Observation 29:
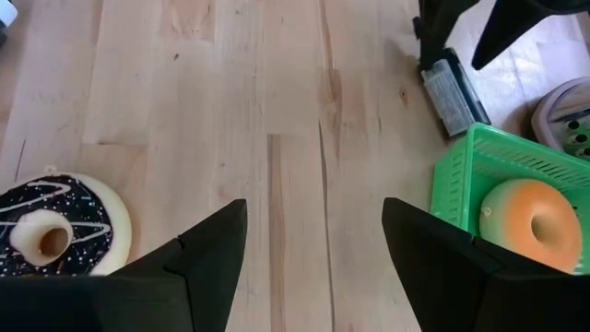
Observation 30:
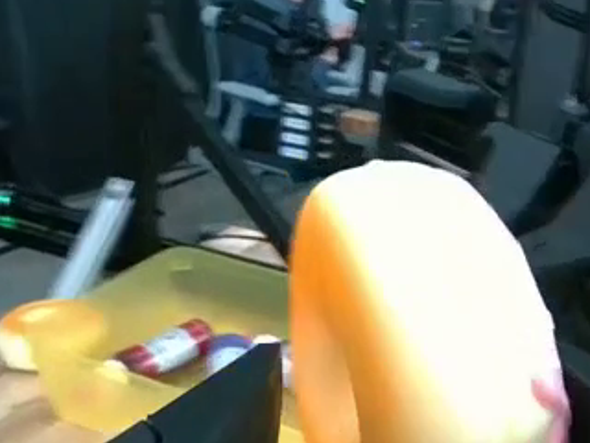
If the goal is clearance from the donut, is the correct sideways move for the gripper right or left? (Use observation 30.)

right

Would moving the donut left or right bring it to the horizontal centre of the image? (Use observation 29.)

left

